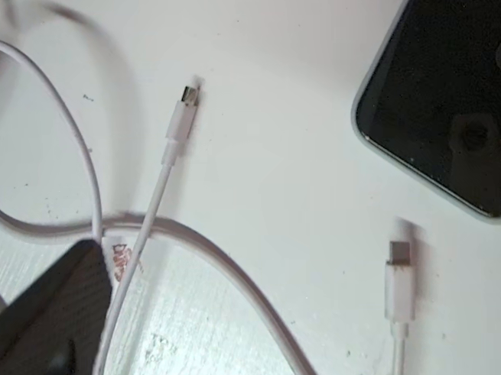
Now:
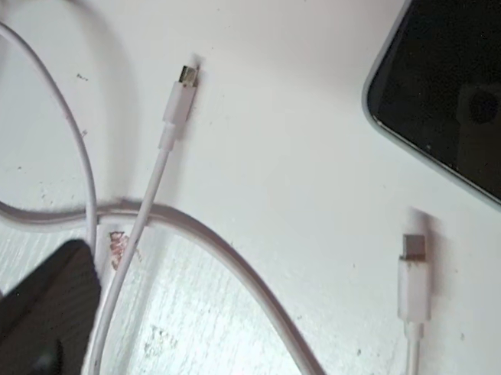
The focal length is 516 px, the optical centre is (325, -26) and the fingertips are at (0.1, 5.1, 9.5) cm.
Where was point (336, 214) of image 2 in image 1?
[328, 223]
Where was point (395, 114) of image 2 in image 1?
[383, 129]
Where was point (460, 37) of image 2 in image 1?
[442, 58]
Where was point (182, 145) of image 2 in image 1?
[184, 161]
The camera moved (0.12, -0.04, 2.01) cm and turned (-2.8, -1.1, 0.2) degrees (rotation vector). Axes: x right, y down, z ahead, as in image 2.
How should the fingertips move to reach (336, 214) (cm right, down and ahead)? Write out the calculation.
Match in image 1: (328, 223)
Lens distortion: small, but non-square pixels can throw off triangulation
Depth by eye ≈ 19.9 cm
Right of the camera ≈ 0.5 cm
Down from the camera ≈ 8.6 cm
From the fingertips = (right, down, depth) - fingertips = (0.5, 8.6, 19.9) - (0.1, 5.1, 9.5) = (0.4, 3.5, 10.4) cm
Between the fingers? no
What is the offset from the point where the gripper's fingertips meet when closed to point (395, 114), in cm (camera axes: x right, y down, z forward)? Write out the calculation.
Match in image 1: (383, 129)
Lens distortion: small, but non-square pixels can throw off triangulation
Depth by eye ≈ 19.5 cm
Right of the camera ≈ 2.7 cm
Down from the camera ≈ 4.9 cm
From the fingertips = (right, down, depth) - fingertips = (2.7, 4.9, 19.5) - (0.1, 5.1, 9.5) = (2.6, -0.2, 10.0) cm
Between the fingers? no
